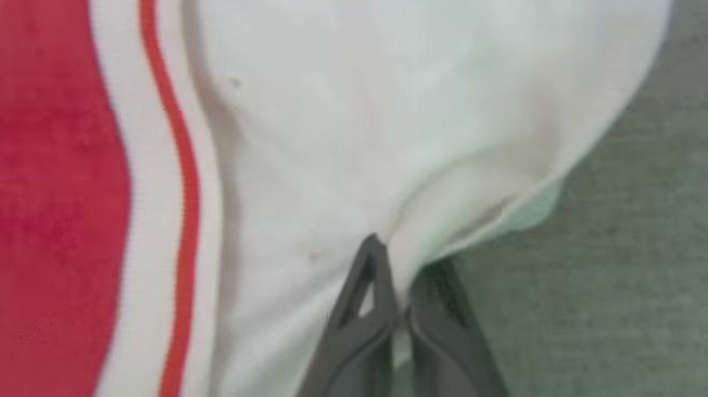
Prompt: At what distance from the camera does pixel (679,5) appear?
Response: 9.4 centimeters

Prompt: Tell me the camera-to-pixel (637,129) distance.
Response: 9.4 centimeters

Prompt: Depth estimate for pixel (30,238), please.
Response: 12.4 centimeters

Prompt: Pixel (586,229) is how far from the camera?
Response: 9.4 centimeters

